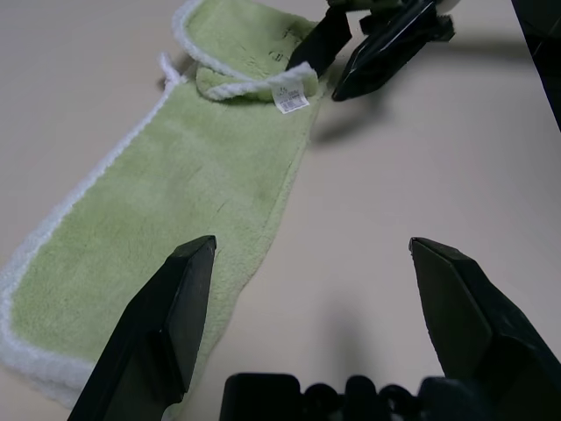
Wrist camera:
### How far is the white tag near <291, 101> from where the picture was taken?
It's about 0.286 metres away.

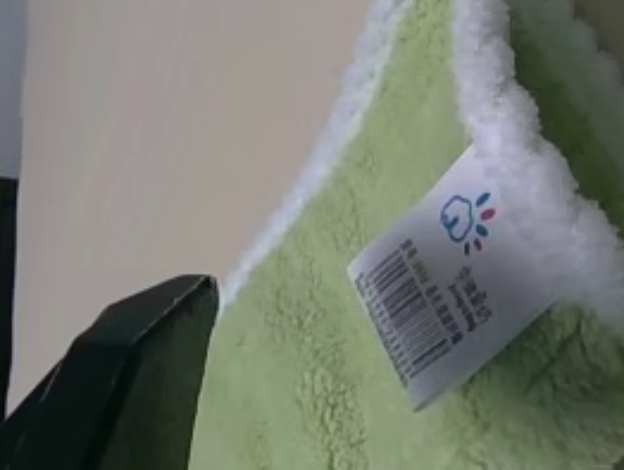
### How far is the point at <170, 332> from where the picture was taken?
It's about 0.112 metres away.

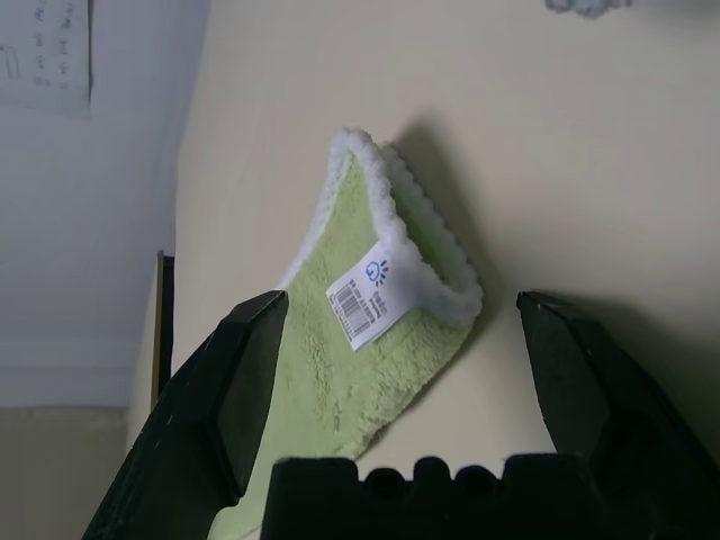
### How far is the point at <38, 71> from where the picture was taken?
It's about 0.913 metres away.

